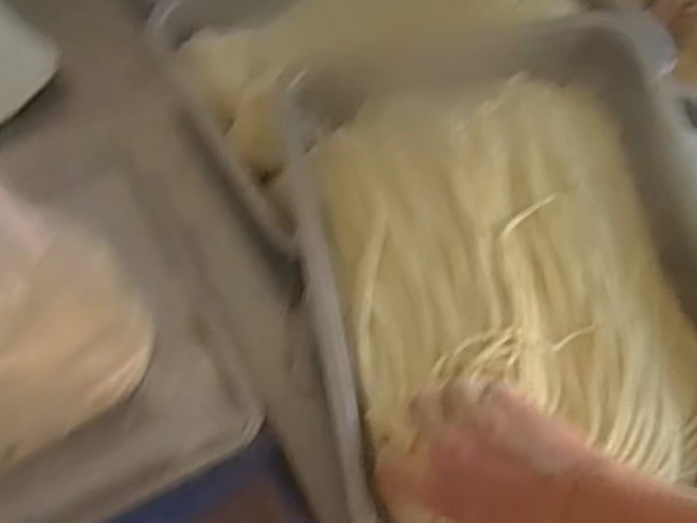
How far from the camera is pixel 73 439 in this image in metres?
0.522

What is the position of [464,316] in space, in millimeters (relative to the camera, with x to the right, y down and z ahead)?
(75, 35, 524)

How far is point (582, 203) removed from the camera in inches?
22.76

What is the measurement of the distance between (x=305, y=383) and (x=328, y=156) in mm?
179

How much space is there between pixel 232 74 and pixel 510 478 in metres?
0.459

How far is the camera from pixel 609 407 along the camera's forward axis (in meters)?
0.510

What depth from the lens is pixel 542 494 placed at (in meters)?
0.388

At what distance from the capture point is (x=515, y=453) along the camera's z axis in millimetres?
397

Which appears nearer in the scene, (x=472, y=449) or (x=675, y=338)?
(x=472, y=449)

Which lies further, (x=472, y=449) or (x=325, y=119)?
(x=325, y=119)

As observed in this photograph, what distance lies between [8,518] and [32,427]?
0.179 feet

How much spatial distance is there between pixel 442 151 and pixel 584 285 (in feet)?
0.441

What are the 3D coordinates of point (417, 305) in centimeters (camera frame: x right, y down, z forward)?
(4.6, 2.8, 53.3)

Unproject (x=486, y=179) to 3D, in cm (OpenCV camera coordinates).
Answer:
(9.7, -5.7, 56.4)

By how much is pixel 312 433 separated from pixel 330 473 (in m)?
0.034

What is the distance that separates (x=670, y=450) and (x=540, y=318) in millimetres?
113

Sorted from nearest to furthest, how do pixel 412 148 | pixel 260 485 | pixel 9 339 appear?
pixel 9 339 → pixel 260 485 → pixel 412 148

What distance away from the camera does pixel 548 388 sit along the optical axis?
518mm

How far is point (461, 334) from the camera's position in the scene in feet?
1.703

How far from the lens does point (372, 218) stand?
1.845ft

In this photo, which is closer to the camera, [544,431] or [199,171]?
[544,431]

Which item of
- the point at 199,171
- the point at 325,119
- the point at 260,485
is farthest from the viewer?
the point at 199,171

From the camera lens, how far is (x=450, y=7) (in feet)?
2.337
